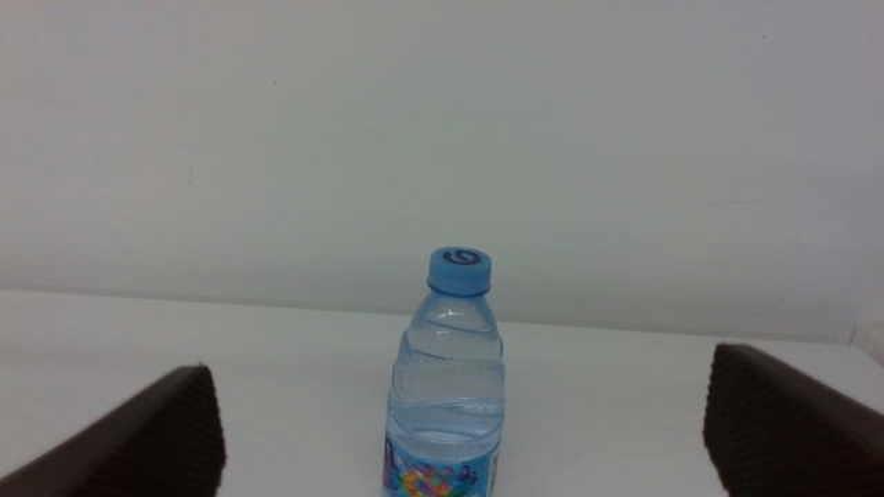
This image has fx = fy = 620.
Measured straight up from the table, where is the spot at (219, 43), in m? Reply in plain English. Its height is 0.240 metres.
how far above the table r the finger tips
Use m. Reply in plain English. The drop is 0.215 metres.
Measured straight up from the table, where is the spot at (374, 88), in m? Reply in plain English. Its height is 0.213 metres.
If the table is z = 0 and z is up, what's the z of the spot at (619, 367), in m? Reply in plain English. Its height is 0.000 metres.
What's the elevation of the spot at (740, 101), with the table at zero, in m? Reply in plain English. Its height is 0.231 metres.
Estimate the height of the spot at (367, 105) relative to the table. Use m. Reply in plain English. It's 0.196 metres up.
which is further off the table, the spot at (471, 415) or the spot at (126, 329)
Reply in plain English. It's the spot at (471, 415).
